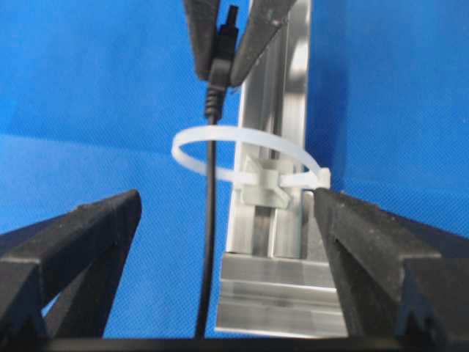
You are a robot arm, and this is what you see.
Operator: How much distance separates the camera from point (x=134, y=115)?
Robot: 24.1 cm
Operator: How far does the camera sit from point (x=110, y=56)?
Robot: 25.3 cm
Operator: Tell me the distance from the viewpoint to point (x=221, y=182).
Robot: 22.7 cm
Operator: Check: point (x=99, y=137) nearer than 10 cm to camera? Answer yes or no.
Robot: no
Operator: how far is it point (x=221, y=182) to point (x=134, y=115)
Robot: 5.7 cm
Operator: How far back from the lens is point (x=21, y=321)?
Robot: 7.6 cm
